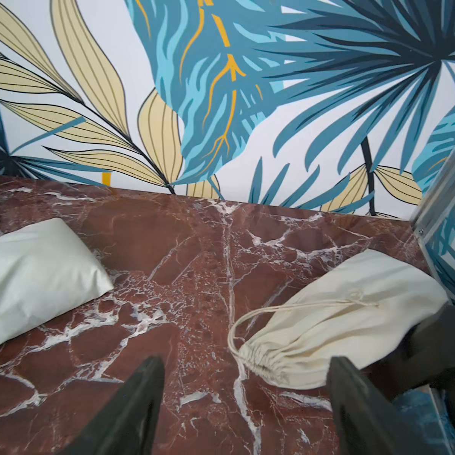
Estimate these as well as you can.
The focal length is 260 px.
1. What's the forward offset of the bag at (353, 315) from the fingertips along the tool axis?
0.142 m.
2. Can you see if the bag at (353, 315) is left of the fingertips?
No.
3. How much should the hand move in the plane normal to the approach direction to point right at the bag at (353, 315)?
Right 0.115 m / down 0.116 m.
